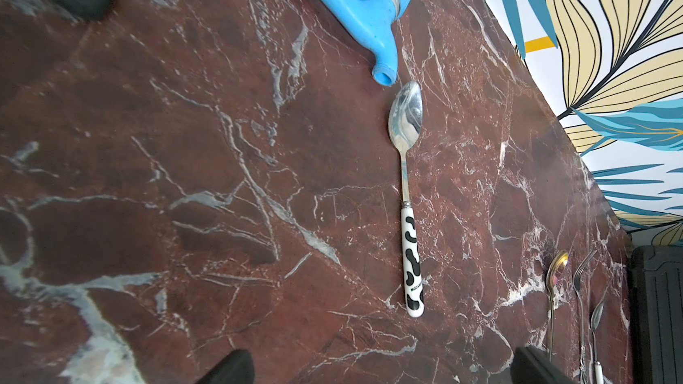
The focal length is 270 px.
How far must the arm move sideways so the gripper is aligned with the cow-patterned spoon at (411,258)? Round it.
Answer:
right by 1 inch
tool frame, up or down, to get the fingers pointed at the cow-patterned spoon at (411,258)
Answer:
down
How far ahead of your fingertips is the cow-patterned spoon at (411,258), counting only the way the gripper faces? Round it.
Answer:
about 5 inches
